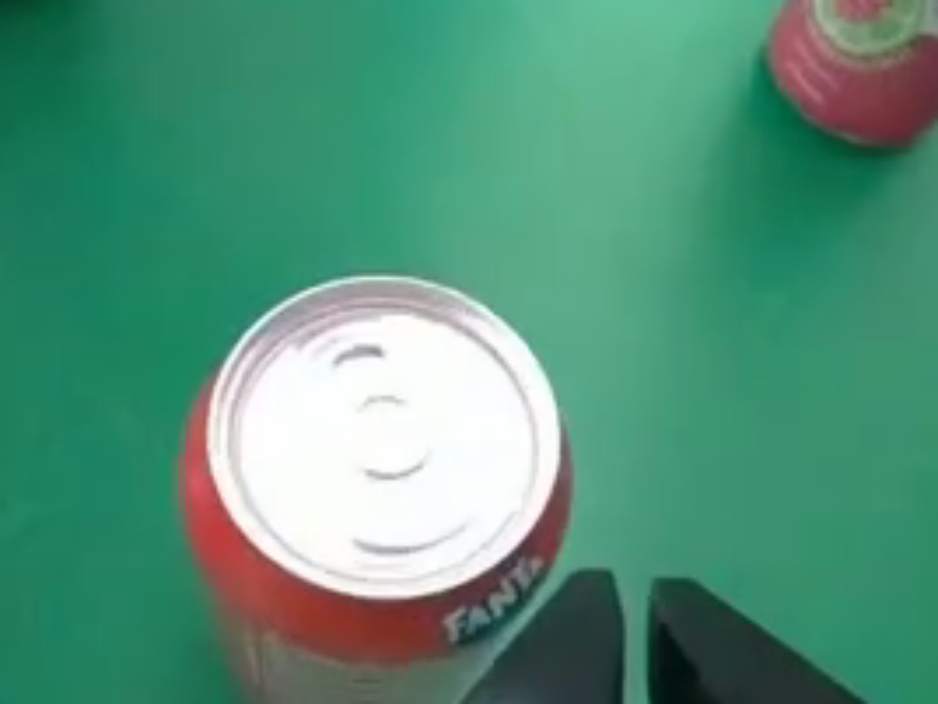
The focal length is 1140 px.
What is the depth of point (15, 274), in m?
0.30
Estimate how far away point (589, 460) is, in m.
0.32
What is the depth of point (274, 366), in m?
0.18
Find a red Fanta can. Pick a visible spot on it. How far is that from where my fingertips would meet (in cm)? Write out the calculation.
Where the fingertips would meet: pixel (636, 622), depth ~ 11.0 cm
Red Fanta can: pixel (372, 499), depth ~ 17.1 cm
Ahead = object depth - fingertip depth = 17.1 - 11.0 = 6.1 cm
Right of the fingertips ~ -3.4 cm
Down from the fingertips ~ -0.8 cm
Total distance = sqrt(ahead**2 + right**2 + down**2) = sqrt(6.1**2 + (-3.4)**2 + (-0.8)**2) = 7.0 cm
